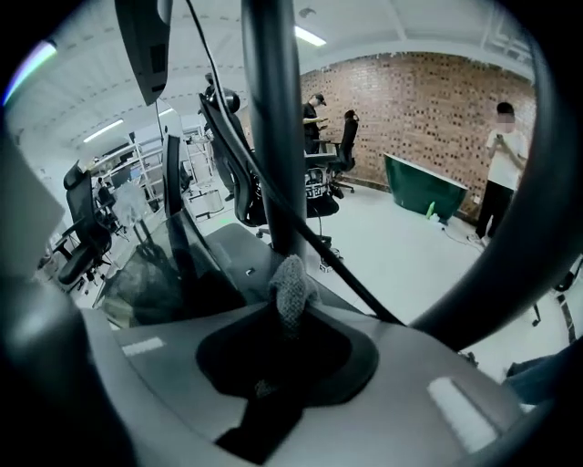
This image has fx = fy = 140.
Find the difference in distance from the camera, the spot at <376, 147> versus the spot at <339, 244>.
81.8 centimeters

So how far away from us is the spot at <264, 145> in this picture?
10.7 centimeters

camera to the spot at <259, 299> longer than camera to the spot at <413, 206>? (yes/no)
No

